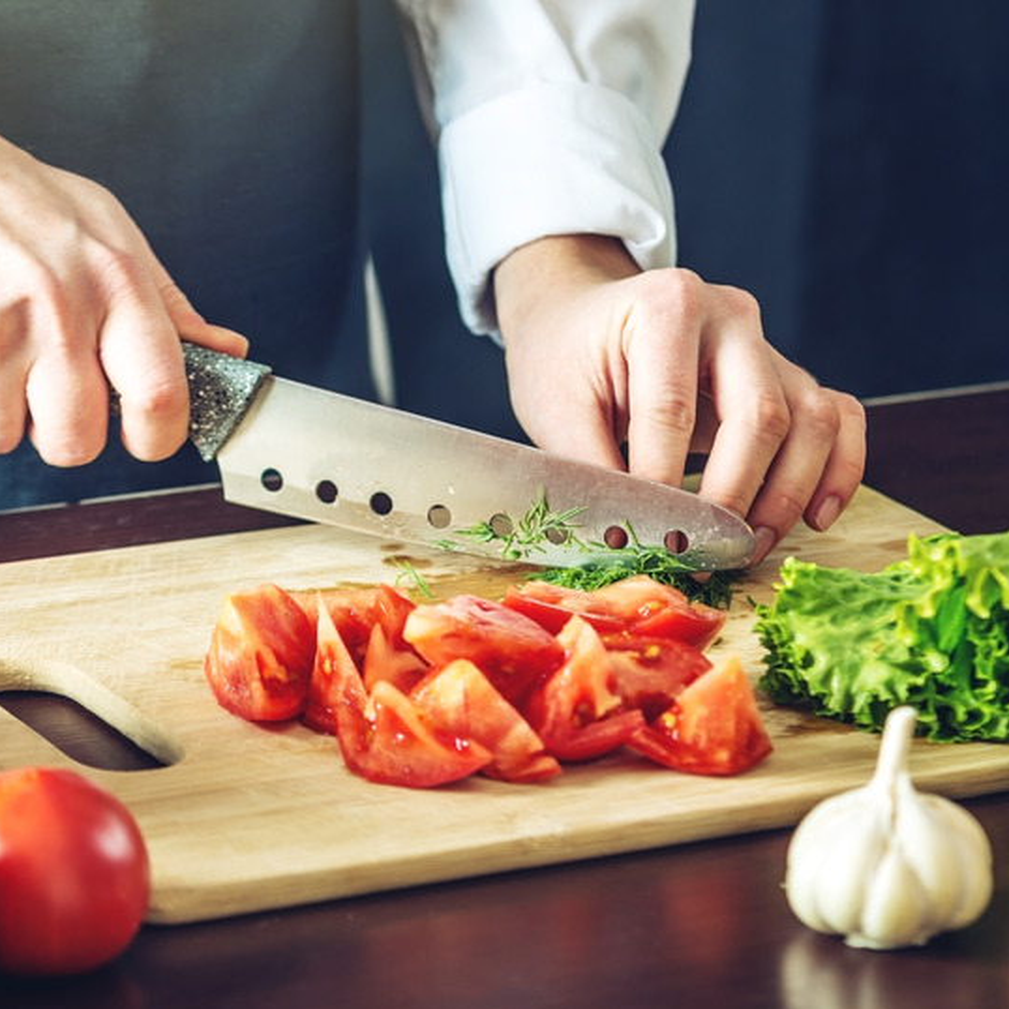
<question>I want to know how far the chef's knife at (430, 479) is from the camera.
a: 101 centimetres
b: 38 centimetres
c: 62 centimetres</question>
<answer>a</answer>
